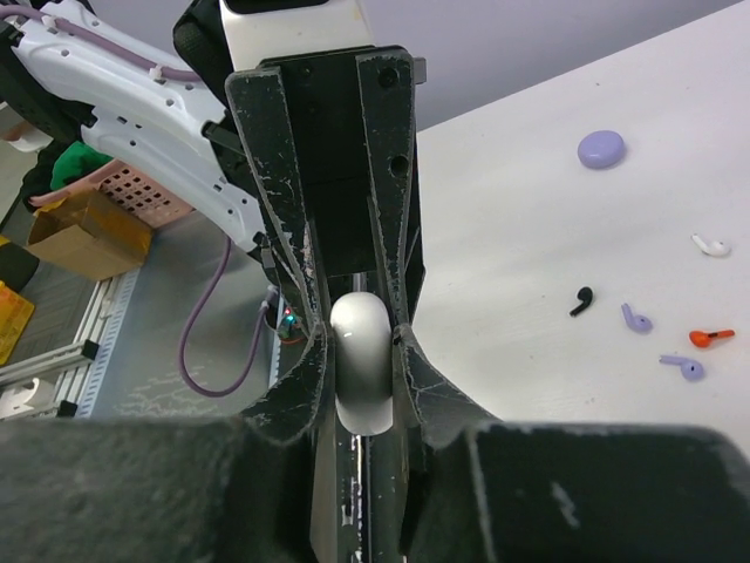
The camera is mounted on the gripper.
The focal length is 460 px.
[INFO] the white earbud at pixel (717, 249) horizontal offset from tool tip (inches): 12.7 right
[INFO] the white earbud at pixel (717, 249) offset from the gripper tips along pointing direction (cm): 20.7
